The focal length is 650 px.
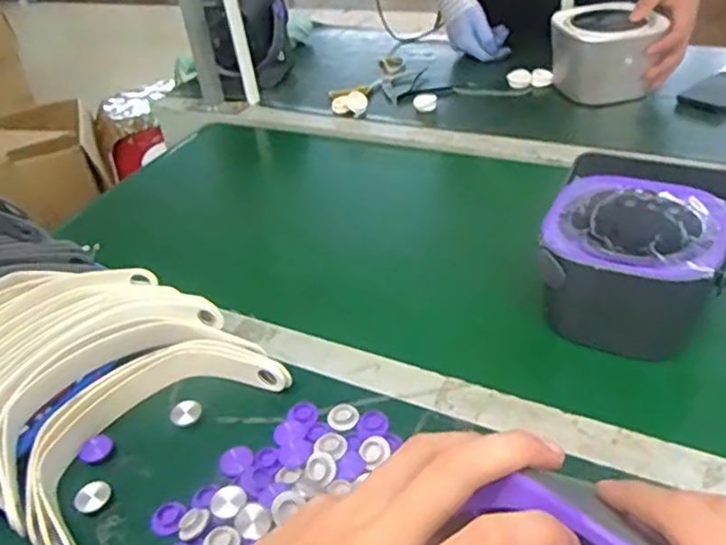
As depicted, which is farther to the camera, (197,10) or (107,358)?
(197,10)

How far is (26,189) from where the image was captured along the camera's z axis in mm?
1695

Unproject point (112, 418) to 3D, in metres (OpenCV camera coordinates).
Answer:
(-0.212, 0.124, 0.554)

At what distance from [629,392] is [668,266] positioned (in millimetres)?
157

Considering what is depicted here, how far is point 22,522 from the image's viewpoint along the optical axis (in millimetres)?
455

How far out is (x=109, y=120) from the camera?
1.86 meters

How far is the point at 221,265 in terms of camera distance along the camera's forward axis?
3.112ft

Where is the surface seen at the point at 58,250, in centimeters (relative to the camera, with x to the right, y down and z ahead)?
(-30.3, -2.2, 65.0)

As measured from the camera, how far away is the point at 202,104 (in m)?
1.09

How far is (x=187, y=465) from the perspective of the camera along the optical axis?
0.51 metres

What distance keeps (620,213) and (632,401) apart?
0.18m

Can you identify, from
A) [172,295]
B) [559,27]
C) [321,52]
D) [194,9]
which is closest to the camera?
[172,295]

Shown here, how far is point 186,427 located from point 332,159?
0.57 metres

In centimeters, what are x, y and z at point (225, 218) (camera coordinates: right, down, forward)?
(-20.1, -7.8, 95.1)

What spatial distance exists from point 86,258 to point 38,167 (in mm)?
1190

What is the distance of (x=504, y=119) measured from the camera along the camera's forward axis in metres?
0.98

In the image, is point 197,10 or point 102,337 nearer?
point 102,337

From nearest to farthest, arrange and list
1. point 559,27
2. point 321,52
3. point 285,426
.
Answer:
point 285,426, point 559,27, point 321,52

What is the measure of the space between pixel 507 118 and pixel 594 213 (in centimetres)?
46.2

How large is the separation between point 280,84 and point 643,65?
57.7 cm

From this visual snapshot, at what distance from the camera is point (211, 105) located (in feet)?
3.53

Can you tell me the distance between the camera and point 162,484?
0.50 meters

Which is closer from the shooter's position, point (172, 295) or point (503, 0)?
point (172, 295)
